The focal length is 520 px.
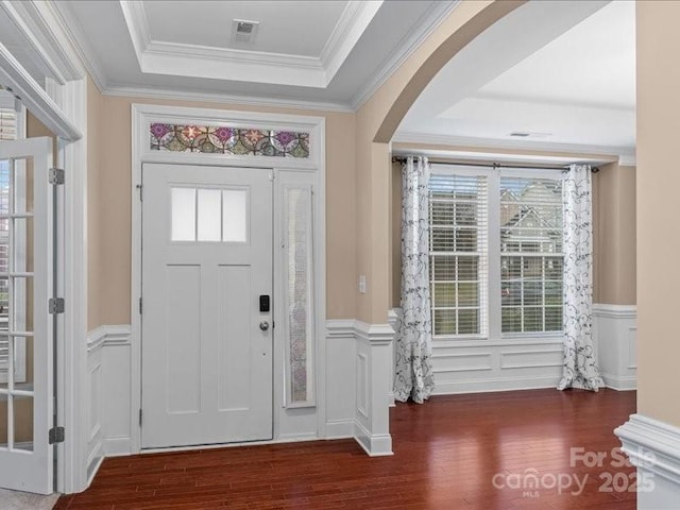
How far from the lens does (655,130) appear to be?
4.85 feet

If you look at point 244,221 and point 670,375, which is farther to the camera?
point 244,221

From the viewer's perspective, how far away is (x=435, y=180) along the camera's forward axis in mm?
5547

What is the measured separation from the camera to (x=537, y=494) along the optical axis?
3.09 m

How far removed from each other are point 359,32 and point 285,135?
128 cm

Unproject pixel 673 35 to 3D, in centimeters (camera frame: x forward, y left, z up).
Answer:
(142, -91, 60)

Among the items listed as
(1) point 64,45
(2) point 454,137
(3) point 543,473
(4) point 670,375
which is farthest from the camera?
(2) point 454,137

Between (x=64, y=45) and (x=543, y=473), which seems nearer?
(x=64, y=45)

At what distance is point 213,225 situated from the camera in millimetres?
3893

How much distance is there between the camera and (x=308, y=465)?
351cm

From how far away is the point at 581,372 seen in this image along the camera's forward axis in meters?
5.75

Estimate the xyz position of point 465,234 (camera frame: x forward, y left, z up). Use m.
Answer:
(5.64, -1.36, 0.22)

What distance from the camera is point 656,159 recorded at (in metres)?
1.48

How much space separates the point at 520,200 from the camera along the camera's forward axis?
19.2 feet

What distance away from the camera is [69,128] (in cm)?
294

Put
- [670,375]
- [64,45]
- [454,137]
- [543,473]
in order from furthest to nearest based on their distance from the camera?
[454,137] > [543,473] > [64,45] > [670,375]

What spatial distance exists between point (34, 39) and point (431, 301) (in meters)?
4.18

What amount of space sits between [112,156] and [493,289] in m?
3.98

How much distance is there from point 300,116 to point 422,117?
46.7 inches

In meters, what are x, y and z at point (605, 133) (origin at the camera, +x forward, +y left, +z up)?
(5.20, -2.64, 1.21)

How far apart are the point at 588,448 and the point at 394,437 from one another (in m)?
1.42

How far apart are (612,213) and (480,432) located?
3.14 meters

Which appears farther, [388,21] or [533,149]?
[533,149]
